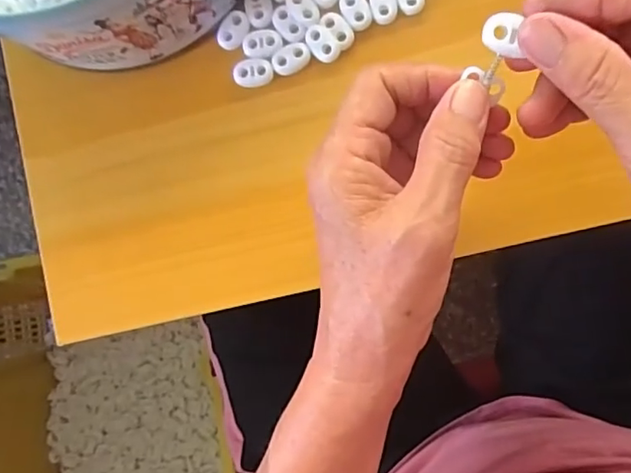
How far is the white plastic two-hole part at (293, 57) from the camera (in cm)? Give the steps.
Endpoints: (272, 68), (309, 49)
Actual size ≈ 2.3 cm
Apparent size = √((309 − 272)² + (68 − 49)²) = 42 px
Focal length ≈ 560 px
Distance = focal length × actual size ÷ apparent size = 560 × 2.3 ÷ 42 = 30.7 cm
